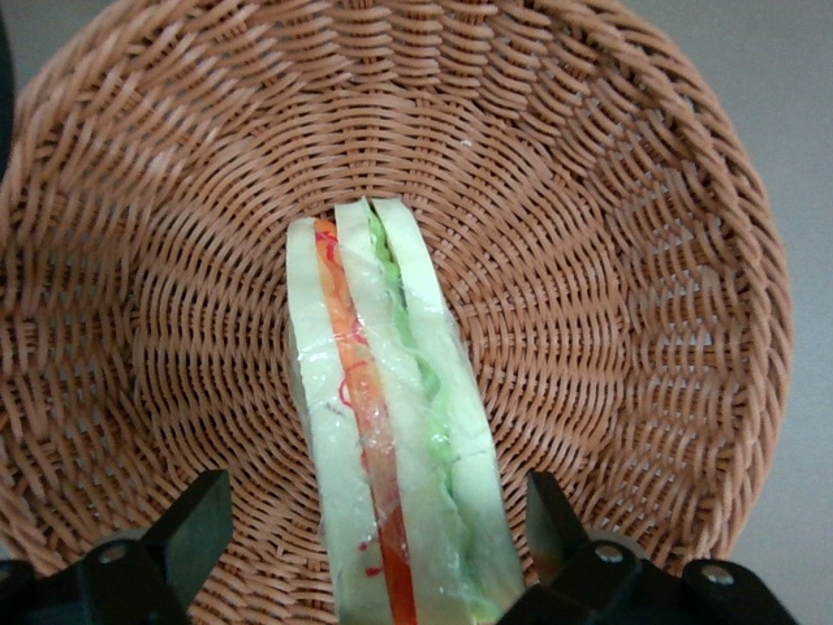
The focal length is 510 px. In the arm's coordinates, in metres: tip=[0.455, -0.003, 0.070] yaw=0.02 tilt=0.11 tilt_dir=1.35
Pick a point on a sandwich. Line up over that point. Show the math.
Sandwich: at (392, 443)
Where the gripper would land: (382, 481)
Offset right in the image ≈ 0.004 m
Offset up in the image ≈ 0.022 m
Image right, in the arm's axes = (cos(yaw), sin(yaw)) = (cos(0.02), sin(0.02)) = (1.000, 0.020)
Image up, in the arm's axes = (-sin(yaw), cos(yaw)) = (-0.020, 1.000)
Move = offset right * image right + offset up * image up = 0.004 * (1.000, 0.020) + 0.022 * (-0.020, 1.000) = (0.004, 0.022) m
Goal = tip + move = (0.455, -0.003) + (0.004, 0.022) = (0.459, 0.019) m
Length of the move = sqrt(0.004^2 + 0.022^2) = 0.022 m
Lined up already (within 0.02 m)? 0.022 >= 0.02, so no
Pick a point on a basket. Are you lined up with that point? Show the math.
Basket: at (625, 262)
Where the gripper would land: (382, 481)
Offset right in the image ≈ 0.103 m
Offset up in the image ≈ 0.072 m
Image right, in the arm's axes = (cos(yaw), sin(yaw)) = (cos(0.02), sin(0.02)) = (1.000, 0.020)
Image up, in the arm's axes = (-sin(yaw), cos(yaw)) = (-0.020, 1.000)
Move = offset right * image right + offset up * image up = 0.103 * (1.000, 0.020) + 0.072 * (-0.020, 1.000) = (0.102, 0.074) m
Goal = tip + move = (0.455, -0.003) + (0.102, 0.074) = (0.557, 0.071) m
Length of the move = sqrt(0.102^2 + 0.074^2) = 0.126 m
Lined up (within 0.02 m)? 0.126 >= 0.02, so no
